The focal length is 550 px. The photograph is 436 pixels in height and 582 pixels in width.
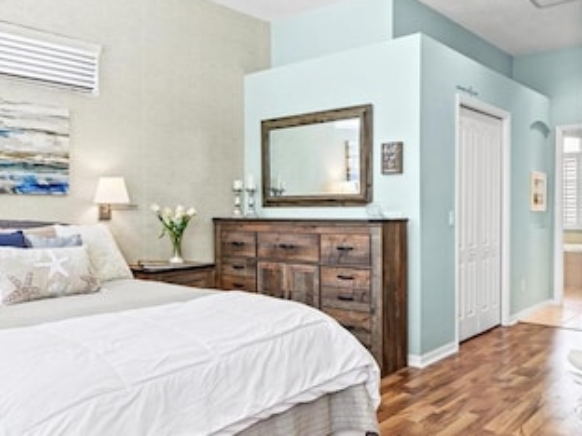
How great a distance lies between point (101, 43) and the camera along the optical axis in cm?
399

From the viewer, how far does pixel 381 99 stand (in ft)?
15.0

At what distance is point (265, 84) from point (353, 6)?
104 centimetres

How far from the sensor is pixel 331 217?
4.85 meters

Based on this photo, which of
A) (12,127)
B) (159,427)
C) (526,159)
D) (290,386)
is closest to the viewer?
(159,427)

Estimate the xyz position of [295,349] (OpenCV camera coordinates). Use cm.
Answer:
(0, 54, 230)

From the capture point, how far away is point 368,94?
4.63 meters

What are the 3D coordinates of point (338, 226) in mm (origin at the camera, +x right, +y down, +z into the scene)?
(330, 62, 4280)

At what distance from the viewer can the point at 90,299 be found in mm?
2606

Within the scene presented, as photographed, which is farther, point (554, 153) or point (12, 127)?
point (554, 153)

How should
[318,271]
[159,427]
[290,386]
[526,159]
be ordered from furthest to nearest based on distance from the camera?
[526,159]
[318,271]
[290,386]
[159,427]

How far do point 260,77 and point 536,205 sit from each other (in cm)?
354

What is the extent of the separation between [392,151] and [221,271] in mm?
1801

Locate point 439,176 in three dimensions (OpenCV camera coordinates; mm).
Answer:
(1152, -341, 4688)

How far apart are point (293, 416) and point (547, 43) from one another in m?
6.03

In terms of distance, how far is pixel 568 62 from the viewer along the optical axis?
692 cm

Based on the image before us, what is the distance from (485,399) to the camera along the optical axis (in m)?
3.72

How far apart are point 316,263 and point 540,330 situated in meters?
2.70

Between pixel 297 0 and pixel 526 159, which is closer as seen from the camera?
pixel 297 0

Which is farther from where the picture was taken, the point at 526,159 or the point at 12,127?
the point at 526,159

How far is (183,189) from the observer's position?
4685mm

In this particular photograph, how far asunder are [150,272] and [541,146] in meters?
4.93

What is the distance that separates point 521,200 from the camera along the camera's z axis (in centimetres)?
634
